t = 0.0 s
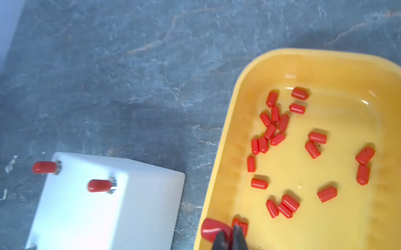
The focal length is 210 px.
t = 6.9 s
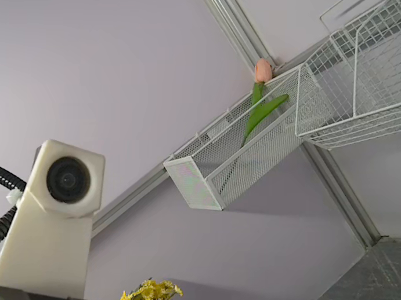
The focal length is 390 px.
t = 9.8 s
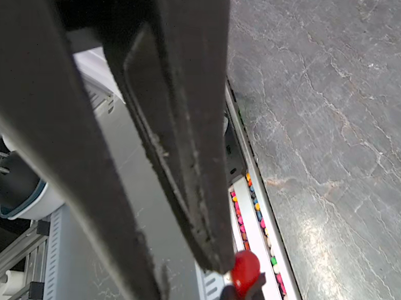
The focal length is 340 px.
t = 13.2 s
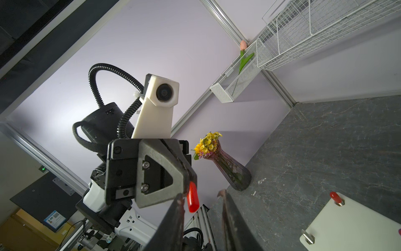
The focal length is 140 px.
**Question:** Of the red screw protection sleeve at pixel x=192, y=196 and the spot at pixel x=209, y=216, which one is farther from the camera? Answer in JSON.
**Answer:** {"answer": "spot at pixel x=209, y=216"}

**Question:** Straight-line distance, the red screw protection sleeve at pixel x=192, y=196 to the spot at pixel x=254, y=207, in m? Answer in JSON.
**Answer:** {"answer_m": 0.504}

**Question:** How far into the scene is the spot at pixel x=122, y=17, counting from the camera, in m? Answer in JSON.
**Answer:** {"answer_m": 0.653}

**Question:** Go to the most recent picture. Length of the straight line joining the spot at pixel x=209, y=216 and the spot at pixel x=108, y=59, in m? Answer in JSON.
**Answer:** {"answer_m": 0.825}

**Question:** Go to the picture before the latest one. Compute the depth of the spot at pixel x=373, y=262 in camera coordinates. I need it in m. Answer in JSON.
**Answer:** {"answer_m": 0.339}

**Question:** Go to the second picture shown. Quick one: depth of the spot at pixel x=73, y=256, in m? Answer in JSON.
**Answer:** {"answer_m": 0.157}

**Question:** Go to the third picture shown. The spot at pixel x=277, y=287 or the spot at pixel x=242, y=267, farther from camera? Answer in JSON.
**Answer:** {"answer": "spot at pixel x=277, y=287"}

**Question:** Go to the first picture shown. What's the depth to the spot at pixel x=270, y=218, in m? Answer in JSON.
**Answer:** {"answer_m": 0.240}

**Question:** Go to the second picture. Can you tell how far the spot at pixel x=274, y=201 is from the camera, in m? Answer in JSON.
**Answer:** {"answer_m": 0.854}

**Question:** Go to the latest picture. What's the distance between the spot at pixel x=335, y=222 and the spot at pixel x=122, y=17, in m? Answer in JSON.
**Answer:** {"answer_m": 0.947}

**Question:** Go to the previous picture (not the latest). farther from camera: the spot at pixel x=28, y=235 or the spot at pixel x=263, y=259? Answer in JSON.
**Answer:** {"answer": "spot at pixel x=28, y=235"}

